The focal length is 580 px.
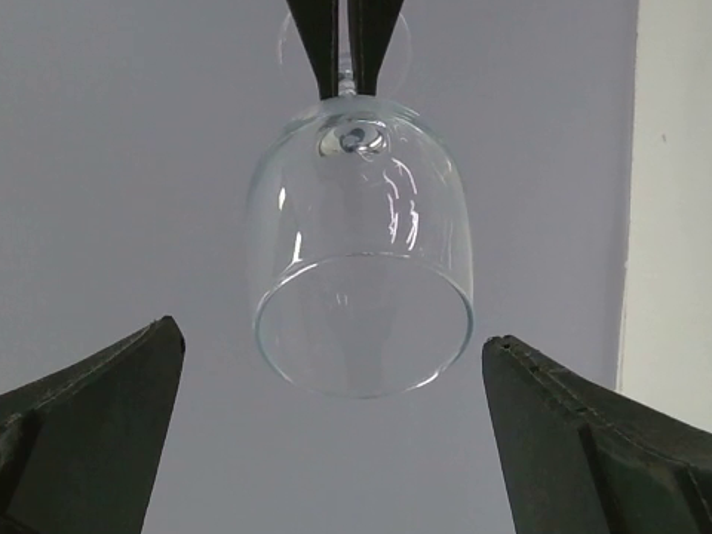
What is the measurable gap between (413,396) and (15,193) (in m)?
0.47

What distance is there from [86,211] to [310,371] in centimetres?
50.9

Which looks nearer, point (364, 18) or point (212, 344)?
point (364, 18)

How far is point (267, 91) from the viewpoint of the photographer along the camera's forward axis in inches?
24.08

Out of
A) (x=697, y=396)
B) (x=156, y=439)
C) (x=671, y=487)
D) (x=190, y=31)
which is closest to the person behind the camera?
(x=671, y=487)

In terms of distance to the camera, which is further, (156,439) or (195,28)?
(195,28)

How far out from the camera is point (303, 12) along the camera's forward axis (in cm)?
23.2

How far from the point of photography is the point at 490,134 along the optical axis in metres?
0.64

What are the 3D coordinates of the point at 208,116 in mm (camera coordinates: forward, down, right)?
(604, -157, -154)

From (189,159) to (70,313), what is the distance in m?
0.20

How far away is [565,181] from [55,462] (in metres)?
0.64

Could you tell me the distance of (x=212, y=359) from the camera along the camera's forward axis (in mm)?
621

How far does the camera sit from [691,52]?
552mm

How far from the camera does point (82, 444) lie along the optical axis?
9.7 centimetres

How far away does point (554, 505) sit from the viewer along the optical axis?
10.0cm

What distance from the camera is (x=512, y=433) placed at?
12.4cm

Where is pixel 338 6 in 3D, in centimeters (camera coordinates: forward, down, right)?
(23.9, -10.7, -0.7)

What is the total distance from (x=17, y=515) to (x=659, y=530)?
8.2cm

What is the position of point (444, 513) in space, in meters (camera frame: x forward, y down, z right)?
(0.657, 0.282, 0.101)

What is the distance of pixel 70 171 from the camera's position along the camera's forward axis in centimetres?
59.5

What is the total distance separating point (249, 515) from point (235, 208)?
1.112 ft

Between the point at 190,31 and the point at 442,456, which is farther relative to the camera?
the point at 442,456

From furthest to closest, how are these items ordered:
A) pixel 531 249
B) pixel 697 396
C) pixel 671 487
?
1. pixel 531 249
2. pixel 697 396
3. pixel 671 487
